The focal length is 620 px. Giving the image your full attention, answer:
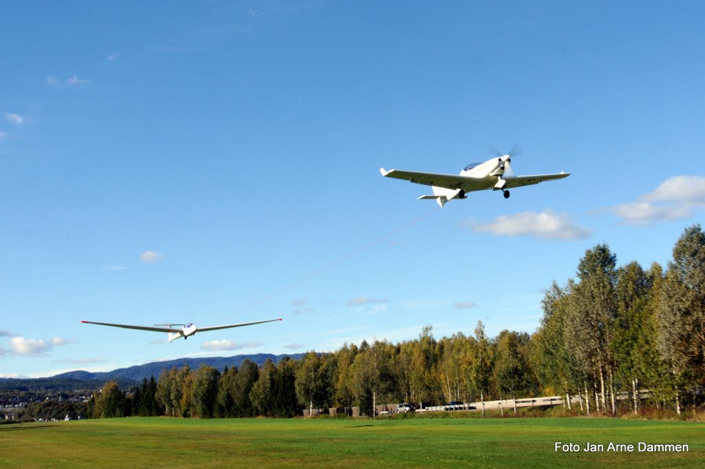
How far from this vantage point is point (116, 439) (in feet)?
177

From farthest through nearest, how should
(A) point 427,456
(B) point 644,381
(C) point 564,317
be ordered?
1. (C) point 564,317
2. (B) point 644,381
3. (A) point 427,456

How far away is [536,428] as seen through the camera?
1864 inches

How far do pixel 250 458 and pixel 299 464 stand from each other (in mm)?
4602

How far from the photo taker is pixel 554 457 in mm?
25031

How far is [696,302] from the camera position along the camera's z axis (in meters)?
55.0

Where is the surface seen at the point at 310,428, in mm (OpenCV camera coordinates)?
(-4363, 20005, 64125)

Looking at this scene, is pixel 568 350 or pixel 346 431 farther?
pixel 568 350

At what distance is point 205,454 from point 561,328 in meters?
55.1

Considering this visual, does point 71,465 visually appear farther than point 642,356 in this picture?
No

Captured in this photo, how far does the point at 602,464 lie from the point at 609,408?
5470 cm

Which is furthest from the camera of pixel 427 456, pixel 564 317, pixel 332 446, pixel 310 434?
pixel 564 317

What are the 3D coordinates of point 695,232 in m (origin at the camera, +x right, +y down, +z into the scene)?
(32.04, -0.19, 58.22)

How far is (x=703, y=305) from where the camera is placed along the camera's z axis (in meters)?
55.1

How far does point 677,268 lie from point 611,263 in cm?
1665

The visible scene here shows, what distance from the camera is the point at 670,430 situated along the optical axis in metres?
37.5

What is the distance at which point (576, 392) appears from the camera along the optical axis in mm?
77062

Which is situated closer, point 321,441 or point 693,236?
point 321,441

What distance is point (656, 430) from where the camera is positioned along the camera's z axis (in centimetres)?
3756

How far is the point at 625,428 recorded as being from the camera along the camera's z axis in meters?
42.5

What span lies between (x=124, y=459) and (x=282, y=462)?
9989 mm

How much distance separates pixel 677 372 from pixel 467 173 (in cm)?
3412

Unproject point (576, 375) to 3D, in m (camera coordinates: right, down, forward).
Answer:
(25.70, 16.19, 71.38)
